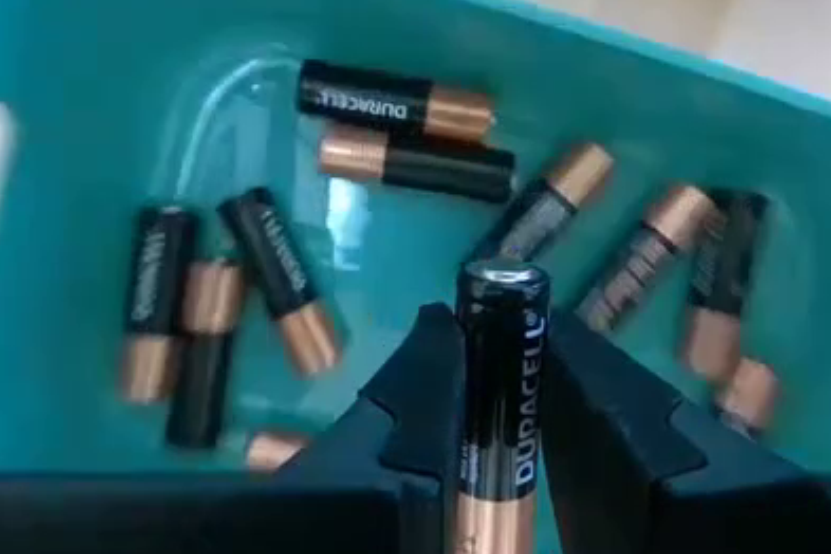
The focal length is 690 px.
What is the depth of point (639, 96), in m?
0.16
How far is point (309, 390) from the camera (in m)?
0.18
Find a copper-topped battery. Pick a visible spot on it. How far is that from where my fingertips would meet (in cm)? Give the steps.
Where the fingertips would meet: at (504, 347), depth ≈ 11.0 cm
Copper-topped battery: at (362, 155), depth ≈ 16.7 cm
Ahead = object depth - fingertip depth = 16.7 - 11.0 = 5.7 cm
Right of the fingertips ≈ -2.9 cm
Down from the fingertips ≈ -3.7 cm
Distance = sqrt(ahead^2 + right^2 + down^2) = sqrt(5.7^2 + (-2.9)^2 + (-3.7)^2) = 7.4 cm
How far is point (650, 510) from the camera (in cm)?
6.0
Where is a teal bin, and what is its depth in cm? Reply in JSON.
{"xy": [123, 11], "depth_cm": 13.5}
